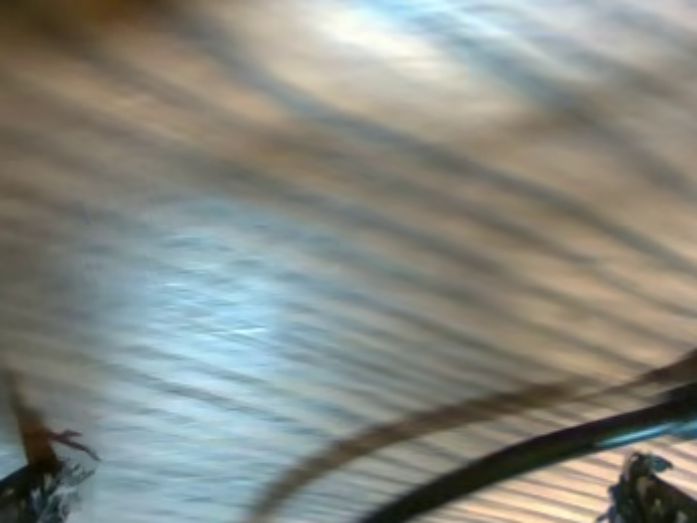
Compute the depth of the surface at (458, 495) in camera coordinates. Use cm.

11.3

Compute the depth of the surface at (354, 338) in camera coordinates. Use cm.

9.0

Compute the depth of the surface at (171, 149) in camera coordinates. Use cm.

7.1

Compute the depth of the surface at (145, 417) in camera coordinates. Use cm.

9.2

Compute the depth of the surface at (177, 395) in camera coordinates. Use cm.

9.0

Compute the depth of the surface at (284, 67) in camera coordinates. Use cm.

6.8

